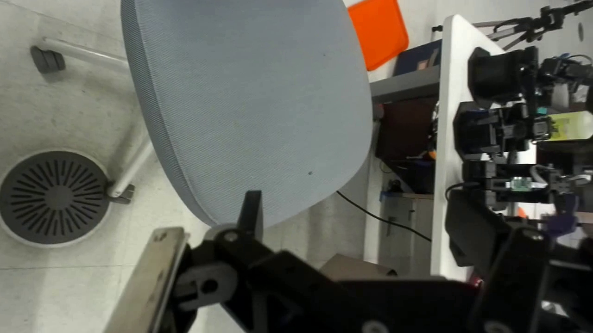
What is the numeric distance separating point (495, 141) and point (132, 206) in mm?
907

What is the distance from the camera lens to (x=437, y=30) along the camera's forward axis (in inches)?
78.17

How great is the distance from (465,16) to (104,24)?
2.168 metres

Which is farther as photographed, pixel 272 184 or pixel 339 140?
pixel 339 140

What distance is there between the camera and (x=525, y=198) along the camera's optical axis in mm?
747

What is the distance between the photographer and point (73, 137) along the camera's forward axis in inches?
33.96

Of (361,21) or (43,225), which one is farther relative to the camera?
(361,21)

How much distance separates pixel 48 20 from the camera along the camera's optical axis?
83.7 centimetres

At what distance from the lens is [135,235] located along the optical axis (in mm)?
943

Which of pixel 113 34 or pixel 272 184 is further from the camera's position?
pixel 113 34

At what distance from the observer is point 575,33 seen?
312.2 cm

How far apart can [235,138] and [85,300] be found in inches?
26.72

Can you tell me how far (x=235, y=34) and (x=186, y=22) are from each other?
0.078 meters

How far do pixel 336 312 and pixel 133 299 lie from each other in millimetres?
50

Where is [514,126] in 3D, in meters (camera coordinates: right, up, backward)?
(0.431, 0.079, -0.669)

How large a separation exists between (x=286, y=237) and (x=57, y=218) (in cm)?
71.1

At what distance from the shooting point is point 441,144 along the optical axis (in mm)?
793

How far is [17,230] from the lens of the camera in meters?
0.785

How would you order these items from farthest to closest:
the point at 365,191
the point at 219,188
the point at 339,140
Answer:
the point at 365,191 → the point at 339,140 → the point at 219,188

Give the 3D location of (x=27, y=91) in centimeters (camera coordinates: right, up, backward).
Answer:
(-63.7, 17.9, -80.7)

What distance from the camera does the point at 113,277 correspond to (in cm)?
90.8

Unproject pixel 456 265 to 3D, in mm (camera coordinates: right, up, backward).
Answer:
(369, -227, -780)

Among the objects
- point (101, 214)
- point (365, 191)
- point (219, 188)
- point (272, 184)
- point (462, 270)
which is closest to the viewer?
point (219, 188)
